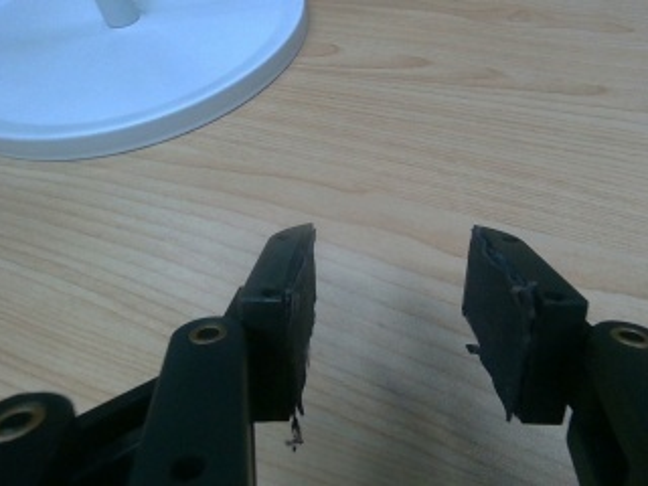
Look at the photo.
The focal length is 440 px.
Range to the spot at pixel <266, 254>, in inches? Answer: 3.6 in
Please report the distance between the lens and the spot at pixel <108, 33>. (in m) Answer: 0.252 m
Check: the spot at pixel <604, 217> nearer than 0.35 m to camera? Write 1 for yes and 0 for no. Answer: 1
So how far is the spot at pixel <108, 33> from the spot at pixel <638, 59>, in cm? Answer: 28.2 cm
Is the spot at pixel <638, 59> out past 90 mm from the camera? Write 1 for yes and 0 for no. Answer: 1
